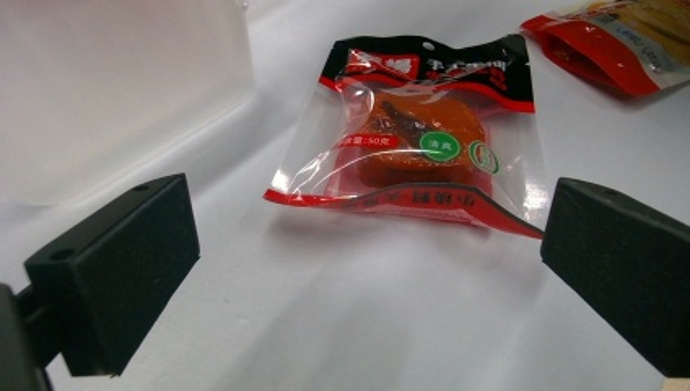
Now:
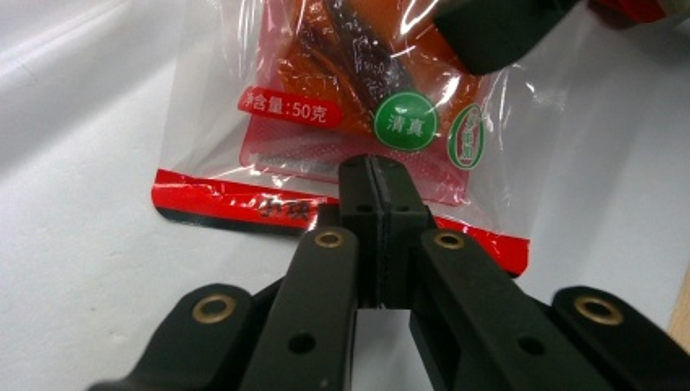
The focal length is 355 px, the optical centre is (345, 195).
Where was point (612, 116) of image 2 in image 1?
[619, 169]
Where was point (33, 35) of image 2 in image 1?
[190, 126]
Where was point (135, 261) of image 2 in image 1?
[252, 271]
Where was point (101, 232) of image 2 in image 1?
[230, 251]
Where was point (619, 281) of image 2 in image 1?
hidden
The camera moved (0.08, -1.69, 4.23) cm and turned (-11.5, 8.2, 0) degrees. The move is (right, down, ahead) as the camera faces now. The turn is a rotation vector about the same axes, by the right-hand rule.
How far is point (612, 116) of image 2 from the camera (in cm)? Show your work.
In image 1: (619, 169)
Lens distortion: small
With the camera's turn undone = (619, 169) rotated by (11.5, -8.2, 0) degrees = (553, 101)
Disparity in x = 553 - 612 = -59 px
Pixels from centre = 553 - 345 = 208 px
Depth = (focal length × move right - pixels from centre × move ahead) / disparity = (355 × 0.08 - 208 × 4.23) / (-59) = (28.4 - 879.84) / (-59) = -851.44 / (-59) = 14.4 cm
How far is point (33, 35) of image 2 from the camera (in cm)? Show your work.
In image 1: (190, 126)
Lens distortion: small
With the camera's turn undone = (190, 126) rotated by (11.5, -8.2, 0) degrees = (112, 39)
Disparity in x = 112 - 33 = 79 px
Pixels from centre = 112 - 345 = -233 px
Depth = (focal length × move right - pixels from centre × move ahead) / disparity = (355 × 0.08 - (-233) × 4.23) / 79 = (28.4 - (-985.59)) / 79 = 1013.99 / 79 = 12.8 cm
